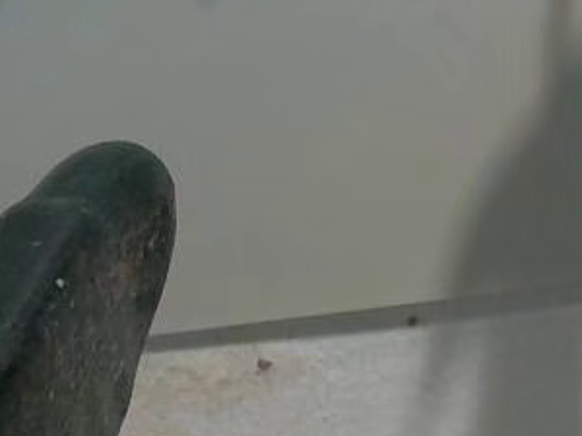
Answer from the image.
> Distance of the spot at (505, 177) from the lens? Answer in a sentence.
The camera is separated from the spot at (505, 177) by 0.254 m.
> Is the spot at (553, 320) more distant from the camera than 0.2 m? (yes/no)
yes
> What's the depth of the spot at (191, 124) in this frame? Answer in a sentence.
The scene depth at the spot at (191, 124) is 0.242 m.
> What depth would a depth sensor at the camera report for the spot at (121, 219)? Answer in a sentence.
Along the camera's viewing axis, the spot at (121, 219) is 0.084 m out.
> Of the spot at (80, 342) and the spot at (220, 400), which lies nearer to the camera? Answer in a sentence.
In the comparison between the spot at (80, 342) and the spot at (220, 400), the closer to the camera is the spot at (80, 342).
